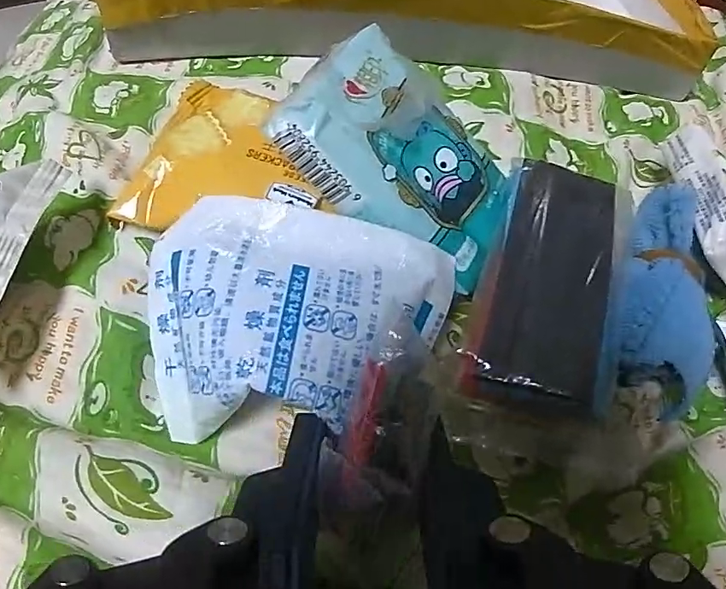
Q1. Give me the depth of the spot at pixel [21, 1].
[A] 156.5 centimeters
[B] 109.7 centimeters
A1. B

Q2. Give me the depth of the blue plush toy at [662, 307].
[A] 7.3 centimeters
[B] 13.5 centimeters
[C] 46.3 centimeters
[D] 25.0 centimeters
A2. B

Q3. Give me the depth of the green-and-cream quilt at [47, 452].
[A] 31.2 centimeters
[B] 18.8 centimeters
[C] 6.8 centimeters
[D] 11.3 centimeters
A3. D

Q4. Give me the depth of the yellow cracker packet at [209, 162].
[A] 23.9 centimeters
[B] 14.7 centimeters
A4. B

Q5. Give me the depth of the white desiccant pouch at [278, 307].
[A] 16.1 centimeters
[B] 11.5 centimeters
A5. B

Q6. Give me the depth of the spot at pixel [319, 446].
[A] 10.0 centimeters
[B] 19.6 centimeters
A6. A

